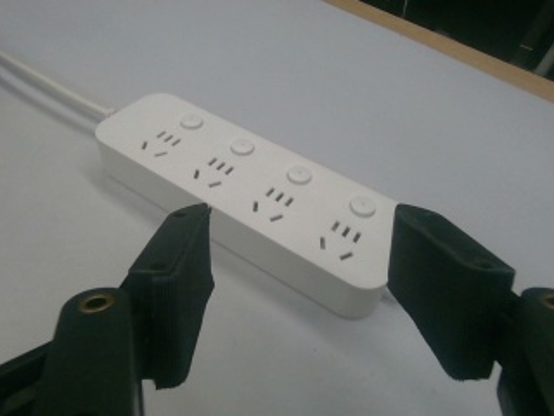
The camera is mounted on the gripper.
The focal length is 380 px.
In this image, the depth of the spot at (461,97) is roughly 38 centimetres.
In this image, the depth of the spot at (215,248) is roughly 22 centimetres.
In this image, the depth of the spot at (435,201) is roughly 27 centimetres.
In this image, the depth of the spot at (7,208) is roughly 22 centimetres.
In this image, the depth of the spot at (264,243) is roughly 20 centimetres.
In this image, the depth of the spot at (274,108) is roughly 33 centimetres.
